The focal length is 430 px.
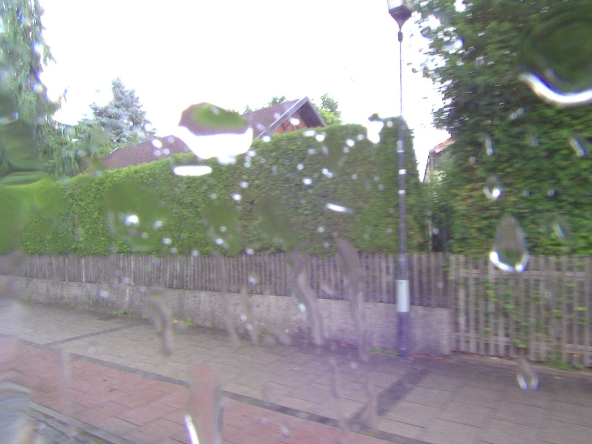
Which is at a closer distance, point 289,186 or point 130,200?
point 289,186

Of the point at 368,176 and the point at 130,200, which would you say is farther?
the point at 130,200

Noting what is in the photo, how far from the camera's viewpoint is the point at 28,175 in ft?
51.1

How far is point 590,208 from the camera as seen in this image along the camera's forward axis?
3741 millimetres

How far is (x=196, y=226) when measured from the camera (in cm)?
689

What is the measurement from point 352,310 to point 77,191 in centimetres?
688

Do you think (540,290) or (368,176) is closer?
(540,290)

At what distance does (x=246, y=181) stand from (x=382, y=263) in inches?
91.9

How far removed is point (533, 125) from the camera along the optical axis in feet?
12.9

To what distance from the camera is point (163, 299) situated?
7.41 meters

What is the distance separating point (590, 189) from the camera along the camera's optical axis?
12.2 ft

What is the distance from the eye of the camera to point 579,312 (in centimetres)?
368

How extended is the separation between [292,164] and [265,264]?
144 cm

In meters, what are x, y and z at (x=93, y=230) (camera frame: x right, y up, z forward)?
(-3.97, -0.19, 8.88)

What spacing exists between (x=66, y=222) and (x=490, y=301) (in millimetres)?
8652

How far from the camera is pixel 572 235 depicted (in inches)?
148

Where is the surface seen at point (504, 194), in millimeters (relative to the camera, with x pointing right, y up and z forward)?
(2063, 268, 4112)

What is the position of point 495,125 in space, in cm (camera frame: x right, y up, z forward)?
(200, 93, 422)

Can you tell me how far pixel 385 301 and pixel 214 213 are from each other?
3027 millimetres

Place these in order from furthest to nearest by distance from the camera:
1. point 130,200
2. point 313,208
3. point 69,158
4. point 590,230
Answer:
point 69,158 > point 130,200 > point 313,208 > point 590,230

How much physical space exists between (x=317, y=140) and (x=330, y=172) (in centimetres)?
48

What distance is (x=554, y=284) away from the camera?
12.5ft

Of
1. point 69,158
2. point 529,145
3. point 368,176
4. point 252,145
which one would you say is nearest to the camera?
point 529,145
